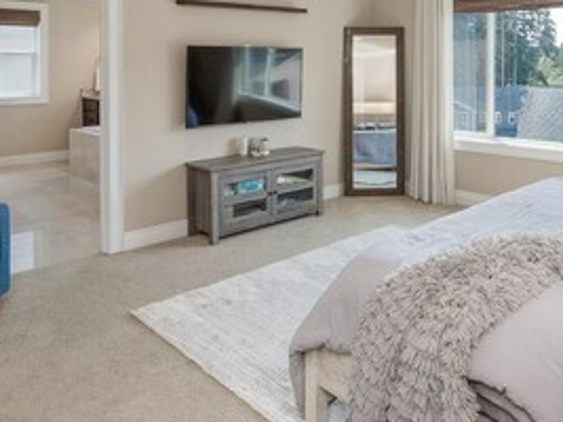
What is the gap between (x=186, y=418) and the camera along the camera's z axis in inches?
97.3

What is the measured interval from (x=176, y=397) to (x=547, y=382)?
5.41 ft

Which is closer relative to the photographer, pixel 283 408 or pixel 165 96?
pixel 283 408

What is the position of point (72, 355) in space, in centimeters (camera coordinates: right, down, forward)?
(-95, 65, 304)

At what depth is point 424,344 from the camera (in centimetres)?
158

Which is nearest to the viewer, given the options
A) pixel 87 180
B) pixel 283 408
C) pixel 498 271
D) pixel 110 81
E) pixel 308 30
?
pixel 498 271

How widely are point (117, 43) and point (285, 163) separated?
1.61 metres

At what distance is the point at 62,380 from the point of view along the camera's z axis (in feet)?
9.23

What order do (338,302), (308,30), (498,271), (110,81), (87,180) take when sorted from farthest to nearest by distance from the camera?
1. (87,180)
2. (308,30)
3. (110,81)
4. (338,302)
5. (498,271)

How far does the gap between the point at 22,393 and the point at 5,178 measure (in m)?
5.51

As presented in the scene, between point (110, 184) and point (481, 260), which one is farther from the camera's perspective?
point (110, 184)

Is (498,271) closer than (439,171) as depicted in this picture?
Yes

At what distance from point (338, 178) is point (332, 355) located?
13.2 feet

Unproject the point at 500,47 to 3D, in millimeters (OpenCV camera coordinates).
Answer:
(2089, -1551, 5047)

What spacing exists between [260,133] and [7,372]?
295 centimetres

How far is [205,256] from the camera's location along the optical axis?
4341 mm

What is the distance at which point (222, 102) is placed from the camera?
483 cm

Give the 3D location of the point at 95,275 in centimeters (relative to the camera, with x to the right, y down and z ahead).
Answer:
(-117, 38, 411)

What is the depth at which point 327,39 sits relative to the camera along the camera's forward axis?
555 centimetres

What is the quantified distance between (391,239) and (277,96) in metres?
3.28

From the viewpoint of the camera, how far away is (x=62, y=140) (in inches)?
342

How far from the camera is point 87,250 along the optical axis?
15.3ft

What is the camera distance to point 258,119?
508 centimetres
